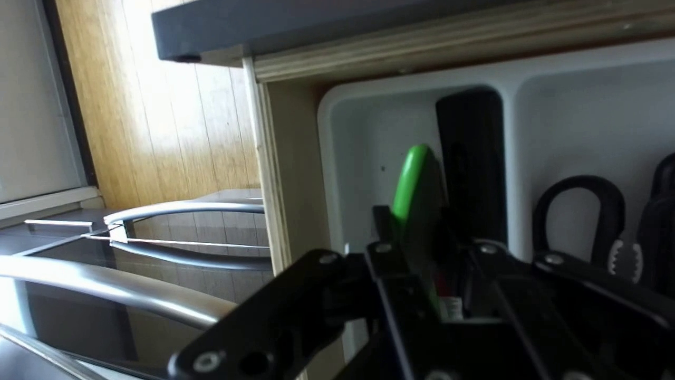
Q: What's the camera's distance to the open drawer at (301, 174)?
A: 20.2 cm
Q: distance camera the pale tray at (513, 163)
A: 17.8 cm
Q: When you look at this picture and think about how far things are from the camera, which would you say is nearer, pixel (283, 209) or pixel (101, 182)?
A: Pixel (283, 209)
Q: Please report the distance between the lens and pixel (318, 179).
A: 21.6 cm
Q: Please determine whether pixel (79, 76) is closer to the camera than pixel (213, 142). Return a boolean.
A: False
